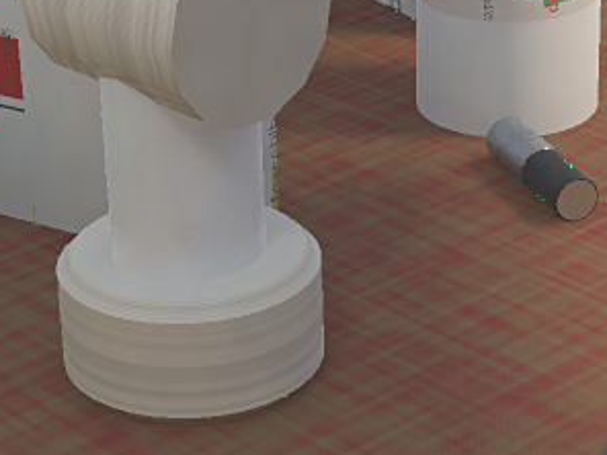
- distance from camera to the battery at <542, 169>: 67.0 centimeters
- the spot at <519, 103> distance from lens: 71.6 centimeters
- farther of the spot at <394, 11> and the spot at <21, 134>: the spot at <394, 11>
- depth reading for the spot at <177, 271>: 56.1 centimeters
- the spot at <185, 68> depth estimate: 51.9 centimeters
- lens-to-spot at <265, 1> distance: 53.1 centimeters
- the spot at <228, 15> distance to camera: 52.4 centimeters
